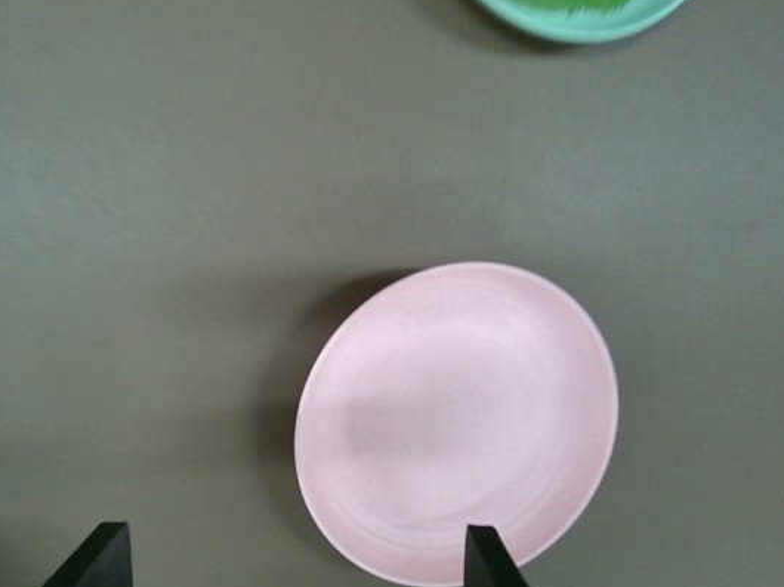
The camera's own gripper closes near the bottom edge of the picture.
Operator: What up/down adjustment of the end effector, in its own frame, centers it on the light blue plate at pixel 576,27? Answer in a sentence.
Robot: The gripper should go 225 millimetres up.
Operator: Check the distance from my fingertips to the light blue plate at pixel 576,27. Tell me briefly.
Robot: Around 321 millimetres, I'd say.
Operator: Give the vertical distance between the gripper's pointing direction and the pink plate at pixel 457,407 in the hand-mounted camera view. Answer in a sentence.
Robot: Moving 5 millimetres up aligns it.
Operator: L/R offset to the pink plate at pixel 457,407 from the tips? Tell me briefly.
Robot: Close to 88 millimetres right.
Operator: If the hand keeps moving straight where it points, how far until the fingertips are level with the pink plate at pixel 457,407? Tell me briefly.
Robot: Roughly 195 millimetres.
